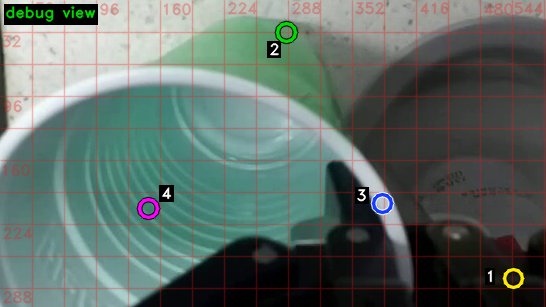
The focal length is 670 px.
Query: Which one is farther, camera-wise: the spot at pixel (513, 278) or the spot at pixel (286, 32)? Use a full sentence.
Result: Of the pair the spot at pixel (513, 278) and the spot at pixel (286, 32), the one farther out is the spot at pixel (286, 32).
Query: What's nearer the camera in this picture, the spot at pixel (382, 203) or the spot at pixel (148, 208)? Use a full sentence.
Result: Between the spot at pixel (382, 203) and the spot at pixel (148, 208), the one closer to the camera is the spot at pixel (382, 203).
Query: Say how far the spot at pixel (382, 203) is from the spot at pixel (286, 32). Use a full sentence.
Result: The distance of the spot at pixel (382, 203) from the spot at pixel (286, 32) is about 0.126 m.
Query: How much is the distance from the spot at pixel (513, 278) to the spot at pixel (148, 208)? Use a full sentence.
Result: Going straight from the spot at pixel (513, 278) to the spot at pixel (148, 208) covers 0.125 m.
